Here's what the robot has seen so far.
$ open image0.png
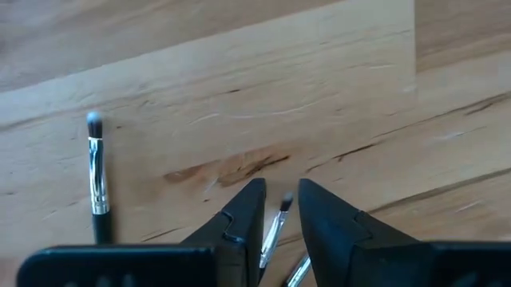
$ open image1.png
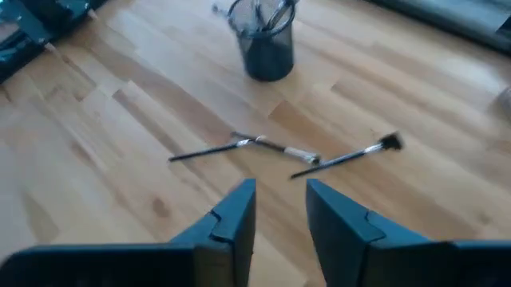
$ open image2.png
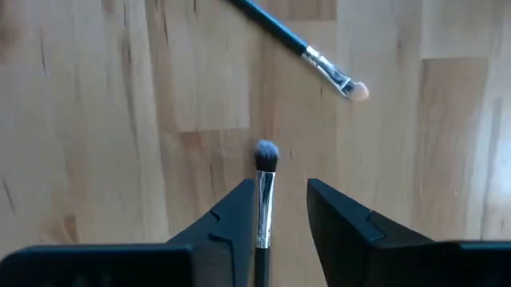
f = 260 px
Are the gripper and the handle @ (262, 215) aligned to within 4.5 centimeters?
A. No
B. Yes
B
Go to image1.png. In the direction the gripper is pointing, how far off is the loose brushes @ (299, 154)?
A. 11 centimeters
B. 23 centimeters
B
